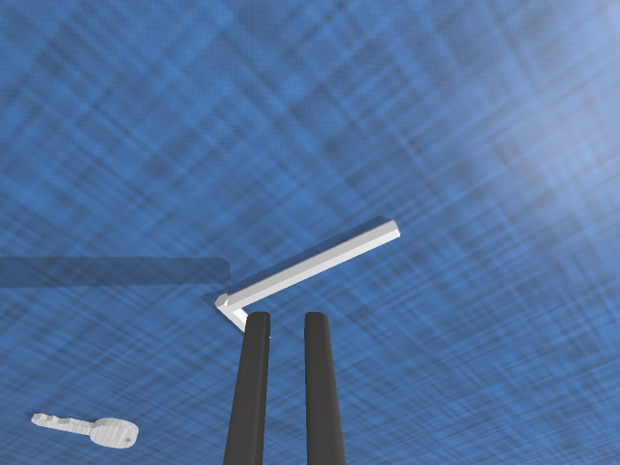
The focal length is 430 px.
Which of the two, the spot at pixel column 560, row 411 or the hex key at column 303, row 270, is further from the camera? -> spot at pixel column 560, row 411
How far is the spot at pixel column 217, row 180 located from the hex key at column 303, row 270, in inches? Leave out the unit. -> 1.5
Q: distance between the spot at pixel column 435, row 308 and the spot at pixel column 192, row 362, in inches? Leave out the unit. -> 3.7
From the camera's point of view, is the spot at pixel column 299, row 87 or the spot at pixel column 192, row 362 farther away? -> spot at pixel column 192, row 362
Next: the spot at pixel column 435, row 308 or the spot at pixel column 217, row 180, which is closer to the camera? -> spot at pixel column 217, row 180
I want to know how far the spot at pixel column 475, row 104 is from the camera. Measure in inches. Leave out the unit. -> 4.1
